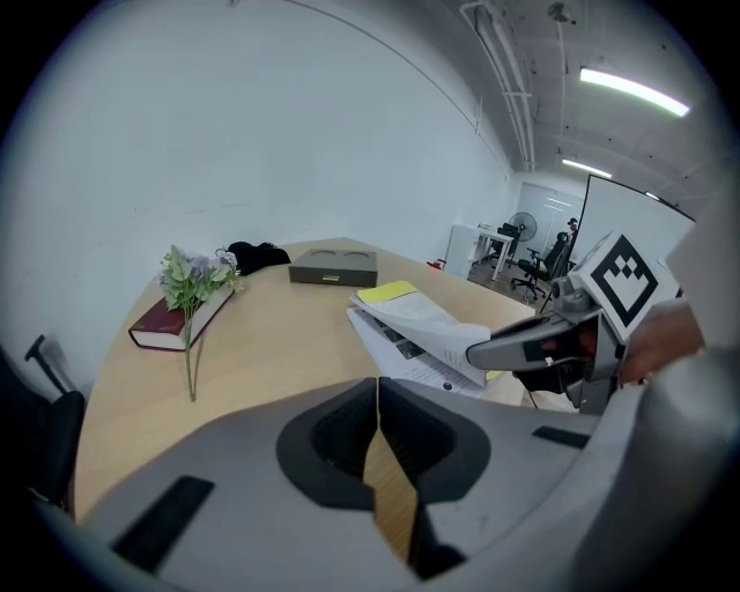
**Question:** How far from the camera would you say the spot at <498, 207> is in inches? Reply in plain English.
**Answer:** I'd estimate 131.7 inches.

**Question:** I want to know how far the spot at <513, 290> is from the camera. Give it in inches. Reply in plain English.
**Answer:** About 97.8 inches from the camera.

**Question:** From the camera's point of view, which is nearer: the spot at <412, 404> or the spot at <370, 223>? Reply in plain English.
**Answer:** I'd say the spot at <412, 404>.

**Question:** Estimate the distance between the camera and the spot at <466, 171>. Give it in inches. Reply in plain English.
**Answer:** It's roughly 70.1 inches from the lens.

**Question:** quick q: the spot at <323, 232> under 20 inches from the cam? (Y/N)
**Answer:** N

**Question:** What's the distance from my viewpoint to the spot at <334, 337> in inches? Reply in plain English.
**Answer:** Somewhere near 11.5 inches.

